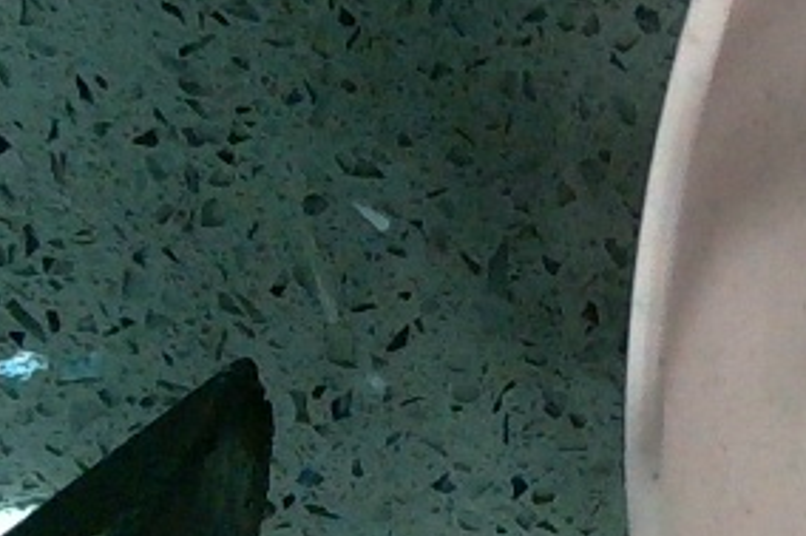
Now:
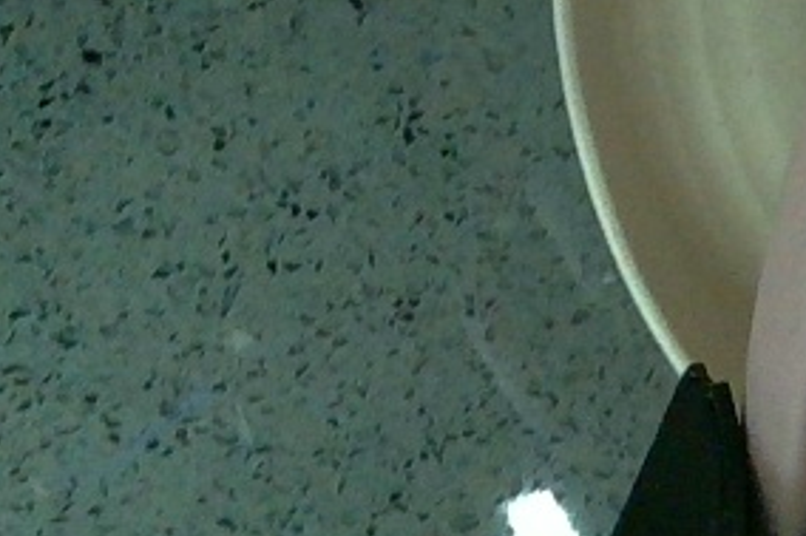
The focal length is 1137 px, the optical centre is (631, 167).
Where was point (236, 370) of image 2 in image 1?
out of view
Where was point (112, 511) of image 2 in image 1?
out of view
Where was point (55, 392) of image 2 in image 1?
out of view
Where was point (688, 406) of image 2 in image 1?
on the gripper
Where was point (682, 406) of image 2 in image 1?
on the gripper
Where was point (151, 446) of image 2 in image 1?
out of view
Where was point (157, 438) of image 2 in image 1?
out of view
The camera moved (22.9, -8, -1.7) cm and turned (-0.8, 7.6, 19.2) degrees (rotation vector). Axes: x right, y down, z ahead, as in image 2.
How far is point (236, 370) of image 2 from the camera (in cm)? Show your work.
Same point in image 1: out of view, so can't triangulate
Depth ≈ 17.6 cm
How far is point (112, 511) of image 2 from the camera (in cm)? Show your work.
Same point in image 1: out of view, so can't triangulate
Depth ≈ 17.3 cm
